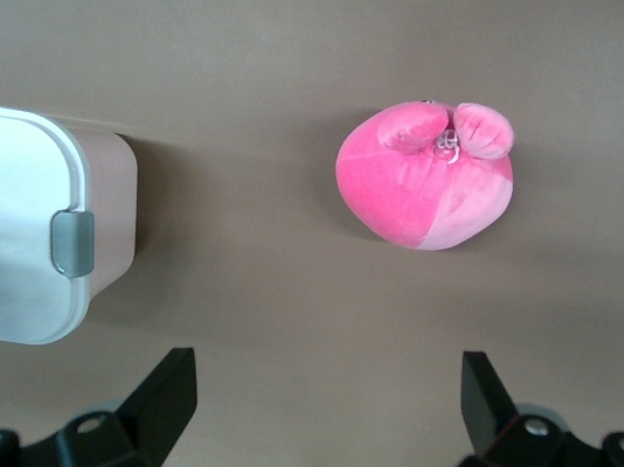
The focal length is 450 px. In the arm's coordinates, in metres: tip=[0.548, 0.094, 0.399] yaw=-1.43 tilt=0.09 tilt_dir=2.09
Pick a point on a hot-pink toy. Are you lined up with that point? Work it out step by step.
Hot-pink toy: at (424, 169)
Where the gripper would land: (374, 214)
Error right in the picture ≈ 0.047 m
Error up in the picture ≈ 0.048 m
Picture right, in the arm's axes = (cos(yaw), sin(yaw)) = (cos(-1.43), sin(-1.43)) = (0.140, -0.990)
Picture up, in the arm's axes = (-sin(yaw), cos(yaw)) = (0.990, 0.140)
Move = error right · picture right + error up · picture up = 0.047 · (0.140, -0.990) + 0.048 · (0.990, 0.140) = (0.054, -0.040) m
Target = tip + move = (0.548, 0.094) + (0.054, -0.040) = (0.602, 0.054) m
Length of the move = √(0.054² + (-0.040)²) = 0.067 m
Lined up (within 0.02 m)? 0.067 ≥ 0.02, so no
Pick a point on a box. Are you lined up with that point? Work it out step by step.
Box: at (61, 183)
Where the gripper would land: (374, 214)
Error right in the picture ≈ -0.293 m
Error up in the picture ≈ 0.036 m
Picture right, in the arm's axes = (cos(yaw), sin(yaw)) = (cos(-1.43), sin(-1.43)) = (0.140, -0.990)
Picture up, in the arm's axes = (-sin(yaw), cos(yaw)) = (0.990, 0.140)
Move = error right · picture right + error up · picture up = -0.293 · (0.140, -0.990) + 0.036 · (0.990, 0.140) = (-0.005, 0.295) m
Target = tip + move = (0.548, 0.094) + (-0.005, 0.295) = (0.543, 0.389) m
Length of the move = √((-0.005)² + 0.295²) = 0.295 m
Lined up (within 0.02 m)? 0.295 ≥ 0.02, so no
